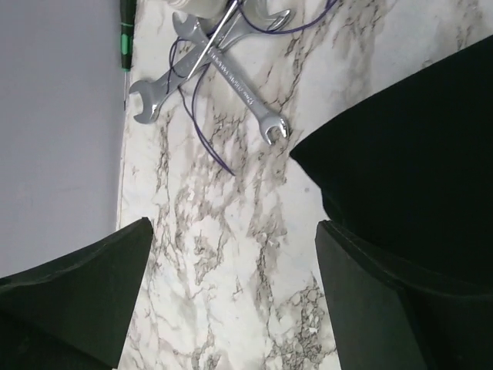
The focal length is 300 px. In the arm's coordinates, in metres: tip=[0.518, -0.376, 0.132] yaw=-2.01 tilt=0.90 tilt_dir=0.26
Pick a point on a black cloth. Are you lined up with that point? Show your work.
Black cloth: pixel (399, 165)
Going straight down, the gripper lands at: (328, 187)
Error right in the image ≈ 0.052 m
Error up in the image ≈ 0.025 m
Image right, in the arm's axes = (cos(yaw), sin(yaw)) = (cos(-2.01), sin(-2.01)) = (-0.425, -0.905)
Image up, in the arm's axes = (-sin(yaw), cos(yaw)) = (0.905, -0.425)
Move = error right × image right + error up × image up = 0.052 × (-0.425, -0.905) + 0.025 × (0.905, -0.425) = (0.001, -0.058) m
New position = tip + move = (0.518, -0.376) + (0.001, -0.058) = (0.519, -0.434) m
Length of the move = √(0.001² + (-0.058)²) = 0.058 m
Lined up (within 0.02 m)? 0.058 ≥ 0.02, so no
